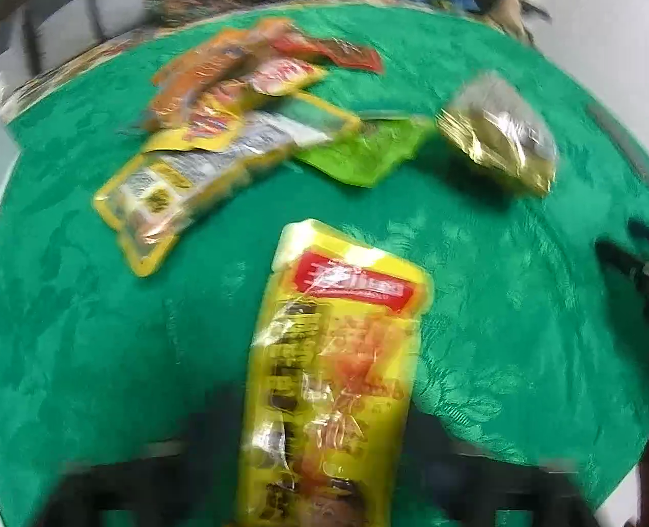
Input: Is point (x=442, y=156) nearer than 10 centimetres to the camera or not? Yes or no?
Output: No.
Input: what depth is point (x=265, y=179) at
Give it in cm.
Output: Approximately 17.9 centimetres.
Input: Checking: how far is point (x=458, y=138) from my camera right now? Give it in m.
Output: Looks like 0.155 metres.
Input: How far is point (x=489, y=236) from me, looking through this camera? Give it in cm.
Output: I'd say 16.6 centimetres.
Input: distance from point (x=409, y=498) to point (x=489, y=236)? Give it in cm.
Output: They're about 14.4 centimetres apart.
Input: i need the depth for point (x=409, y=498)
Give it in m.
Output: Estimated at 0.097 metres.
